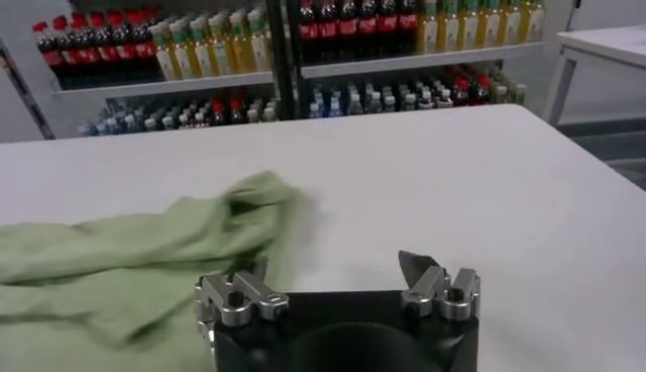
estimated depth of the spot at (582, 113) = 2.022 m.
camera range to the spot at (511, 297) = 0.267 m.
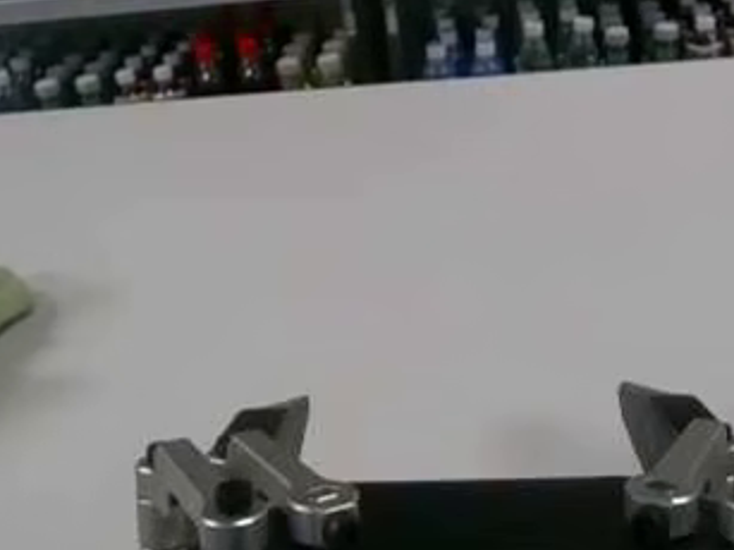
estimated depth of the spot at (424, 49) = 1.333 m.
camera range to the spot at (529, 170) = 0.459 m.
